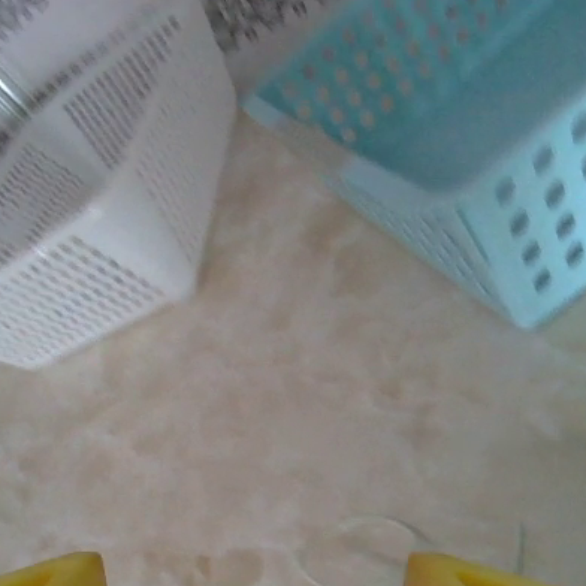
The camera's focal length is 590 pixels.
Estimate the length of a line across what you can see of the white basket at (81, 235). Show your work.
Actual span ≈ 32.1 cm
Edges: (7, 362), (214, 43)
Span in pixels = √((214 − 7)² + (362 − 43)²) = 380 px
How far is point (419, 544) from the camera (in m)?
0.21
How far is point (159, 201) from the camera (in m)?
0.37
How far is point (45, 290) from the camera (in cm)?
38.5
